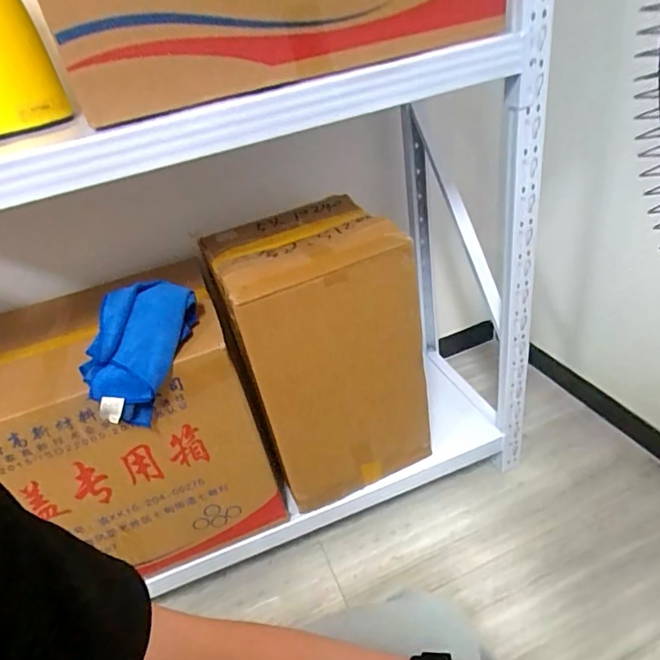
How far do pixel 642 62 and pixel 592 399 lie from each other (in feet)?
4.172

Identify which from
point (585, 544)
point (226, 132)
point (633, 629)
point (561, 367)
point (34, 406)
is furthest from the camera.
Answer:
point (561, 367)

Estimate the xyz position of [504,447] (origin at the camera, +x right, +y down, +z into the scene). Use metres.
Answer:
(0.395, 0.267, 1.124)

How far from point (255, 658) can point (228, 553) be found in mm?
718

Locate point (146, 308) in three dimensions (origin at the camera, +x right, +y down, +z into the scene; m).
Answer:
(-0.292, -0.034, 0.780)

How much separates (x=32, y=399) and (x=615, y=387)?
54.83 inches

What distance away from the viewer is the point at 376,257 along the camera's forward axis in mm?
784

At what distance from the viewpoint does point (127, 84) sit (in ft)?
2.235

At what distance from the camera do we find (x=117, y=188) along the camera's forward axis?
0.861m

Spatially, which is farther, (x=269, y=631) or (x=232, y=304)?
(x=232, y=304)

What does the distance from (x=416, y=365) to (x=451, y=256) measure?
18.15 inches

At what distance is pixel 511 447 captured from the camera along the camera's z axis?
44.61 inches

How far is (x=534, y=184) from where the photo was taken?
809 mm

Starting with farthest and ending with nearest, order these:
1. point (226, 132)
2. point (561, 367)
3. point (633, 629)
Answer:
point (561, 367) → point (633, 629) → point (226, 132)

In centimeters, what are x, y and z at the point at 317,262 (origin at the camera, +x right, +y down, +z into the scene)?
(-2.0, -10.7, 78.4)

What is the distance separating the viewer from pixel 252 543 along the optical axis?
1009 mm

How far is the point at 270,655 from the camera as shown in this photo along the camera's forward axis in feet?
1.108

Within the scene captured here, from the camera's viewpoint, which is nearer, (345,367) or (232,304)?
(232,304)

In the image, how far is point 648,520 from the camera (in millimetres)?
1058

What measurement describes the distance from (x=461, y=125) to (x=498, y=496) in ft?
2.643

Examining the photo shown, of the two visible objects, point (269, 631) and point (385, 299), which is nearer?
point (269, 631)

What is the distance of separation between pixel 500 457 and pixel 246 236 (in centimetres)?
78.8

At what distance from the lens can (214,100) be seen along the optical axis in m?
0.644
